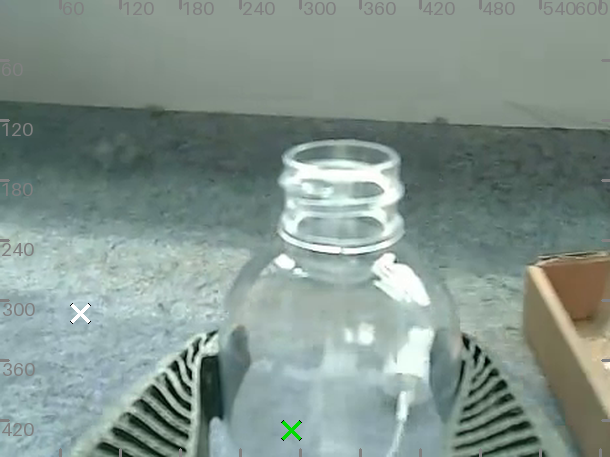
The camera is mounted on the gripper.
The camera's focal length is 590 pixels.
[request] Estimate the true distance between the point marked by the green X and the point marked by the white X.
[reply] About 256 millimeters
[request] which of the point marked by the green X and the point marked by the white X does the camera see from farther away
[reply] The point marked by the white X
